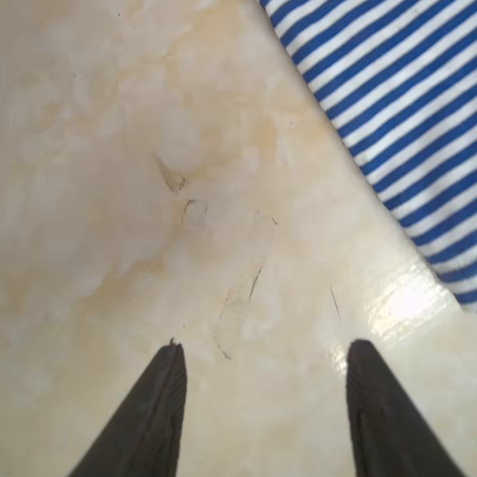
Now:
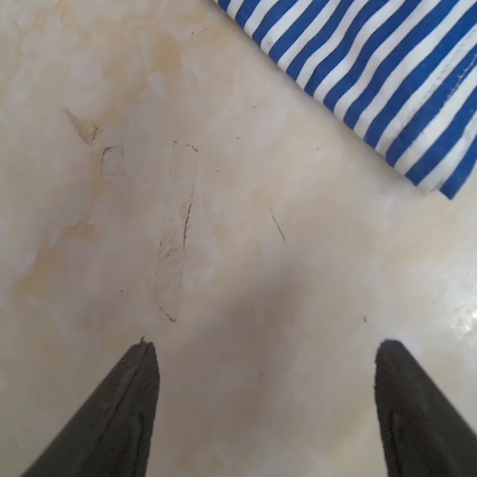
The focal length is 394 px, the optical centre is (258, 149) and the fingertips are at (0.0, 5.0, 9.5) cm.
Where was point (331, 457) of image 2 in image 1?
out of view
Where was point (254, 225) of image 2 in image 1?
[314, 294]
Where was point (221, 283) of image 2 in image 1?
[277, 335]
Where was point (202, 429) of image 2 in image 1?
[238, 447]
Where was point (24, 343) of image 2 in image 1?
[77, 354]
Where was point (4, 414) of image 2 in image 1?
[45, 413]
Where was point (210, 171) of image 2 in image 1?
[285, 243]
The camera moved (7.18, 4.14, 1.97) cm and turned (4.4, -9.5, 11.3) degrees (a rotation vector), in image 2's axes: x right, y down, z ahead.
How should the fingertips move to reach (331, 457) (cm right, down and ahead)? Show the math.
In image 1: out of view, so can't triangulate
Depth: about 14.6 cm
Right of the camera: about 2.7 cm
Down from the camera: about 10.7 cm
Offset = (right, down, depth) - fingertips = (2.7, 10.7, 14.6) - (0.0, 5.0, 9.5) = (2.7, 5.7, 5.1) cm
Would closing now pinch that exact spot? no
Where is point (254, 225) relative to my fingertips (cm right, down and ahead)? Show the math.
In image 1: (314, 294)
Lens distortion: small
Corrected for the turn = (314, 294) rotated by (-4.4, 9.5, -11.3) degrees = (419, 315)
Parallax in x = 419 - 254 = 165 px
Pixels from centre = 419 - 258 = 161 px
Depth = (focal length * move right - pixels from centre * move ahead) / parallax = (394 * 7.18 - 161 * 1.97) / 165 = (2828.92 - 317.17) / 165 = 2511.75 / 165 = 15.2 cm
Right of the camera = (x - centre x) * depth / focal length = (254 - 258) * 15.2 / 394 = -0.2 cm
Down from the camera = (y - centre y) * depth / focal length = (225 - 149) * 15.2 / 394 = 2.9 cm
Offset = (right, down, depth) - fingertips = (-0.2, 2.9, 15.2) - (0.0, 5.0, 9.5) = (-0.2, -2.1, 5.7) cm
Would closing now pinch that exact spot? no
